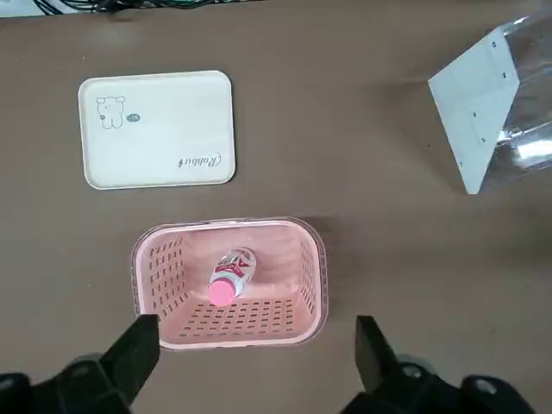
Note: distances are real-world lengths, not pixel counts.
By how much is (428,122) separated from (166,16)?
0.558 m

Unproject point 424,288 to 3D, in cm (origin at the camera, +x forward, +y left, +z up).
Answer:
(67.3, -29.8, -15.5)

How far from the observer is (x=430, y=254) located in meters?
0.669

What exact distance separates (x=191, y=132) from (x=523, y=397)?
2.825ft

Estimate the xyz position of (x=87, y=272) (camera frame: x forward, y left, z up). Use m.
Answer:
(0.692, 0.395, -0.127)

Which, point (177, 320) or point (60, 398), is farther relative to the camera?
point (177, 320)

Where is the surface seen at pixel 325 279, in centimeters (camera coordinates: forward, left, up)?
(50.6, -7.3, -10.3)

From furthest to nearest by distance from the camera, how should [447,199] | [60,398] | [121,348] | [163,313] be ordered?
[447,199]
[163,313]
[121,348]
[60,398]

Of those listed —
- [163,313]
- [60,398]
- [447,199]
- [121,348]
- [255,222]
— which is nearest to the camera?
[60,398]

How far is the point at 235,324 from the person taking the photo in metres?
0.583

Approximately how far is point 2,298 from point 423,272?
2.880 feet

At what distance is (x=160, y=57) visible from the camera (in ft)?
2.173

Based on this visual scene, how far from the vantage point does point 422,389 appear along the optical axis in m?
0.088

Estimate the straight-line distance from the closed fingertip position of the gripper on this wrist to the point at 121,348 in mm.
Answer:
63

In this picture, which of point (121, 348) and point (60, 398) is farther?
point (121, 348)

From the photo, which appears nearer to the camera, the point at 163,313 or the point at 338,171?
the point at 163,313

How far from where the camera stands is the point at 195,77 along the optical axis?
65.8 centimetres

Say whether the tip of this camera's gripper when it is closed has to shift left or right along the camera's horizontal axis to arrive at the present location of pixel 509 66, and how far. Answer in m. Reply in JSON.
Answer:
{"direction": "right", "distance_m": 0.316}

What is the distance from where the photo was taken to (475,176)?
24.15 inches

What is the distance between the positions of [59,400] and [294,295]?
595mm

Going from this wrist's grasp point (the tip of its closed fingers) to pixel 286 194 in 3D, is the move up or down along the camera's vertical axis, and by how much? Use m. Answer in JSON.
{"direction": "up", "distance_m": 0.085}

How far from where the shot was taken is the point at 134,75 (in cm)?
66.4

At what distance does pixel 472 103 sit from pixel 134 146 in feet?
2.034

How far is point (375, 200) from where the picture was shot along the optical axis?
666 mm

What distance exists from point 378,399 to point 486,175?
63.2cm

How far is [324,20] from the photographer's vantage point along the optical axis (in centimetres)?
64.9

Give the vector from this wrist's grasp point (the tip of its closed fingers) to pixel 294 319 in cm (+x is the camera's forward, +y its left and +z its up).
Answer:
(41.5, -3.7, -13.3)
